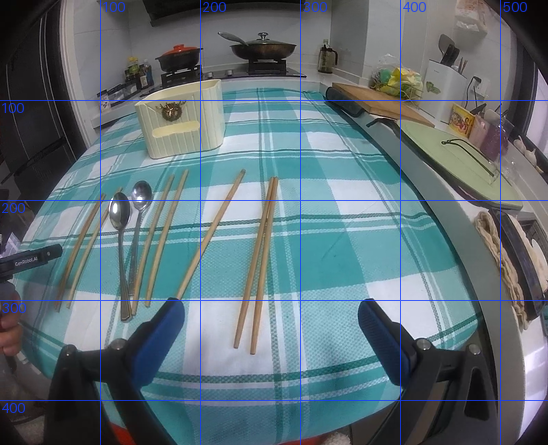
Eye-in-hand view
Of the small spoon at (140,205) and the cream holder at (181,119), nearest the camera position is the small spoon.
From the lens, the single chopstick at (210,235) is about 24cm away.
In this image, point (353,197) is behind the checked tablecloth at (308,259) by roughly 6cm.
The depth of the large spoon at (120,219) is 24cm.
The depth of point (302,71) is 88cm.
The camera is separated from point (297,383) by 14cm.
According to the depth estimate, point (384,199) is 28cm from the camera.
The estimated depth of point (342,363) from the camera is 15cm.
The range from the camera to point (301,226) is 25cm.
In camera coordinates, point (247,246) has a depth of 23cm.
